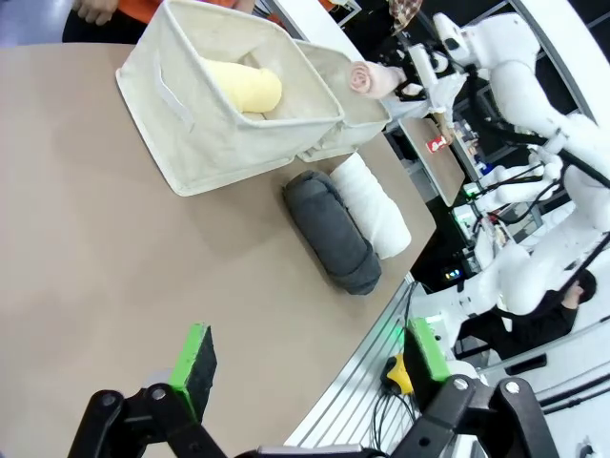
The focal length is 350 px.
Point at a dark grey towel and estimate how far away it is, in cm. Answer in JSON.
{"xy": [312, 197], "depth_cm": 50.9}
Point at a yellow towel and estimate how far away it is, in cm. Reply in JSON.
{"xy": [253, 88], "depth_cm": 51.4}
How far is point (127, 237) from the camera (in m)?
0.329
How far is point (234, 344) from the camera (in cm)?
37.1
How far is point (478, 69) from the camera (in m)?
0.541
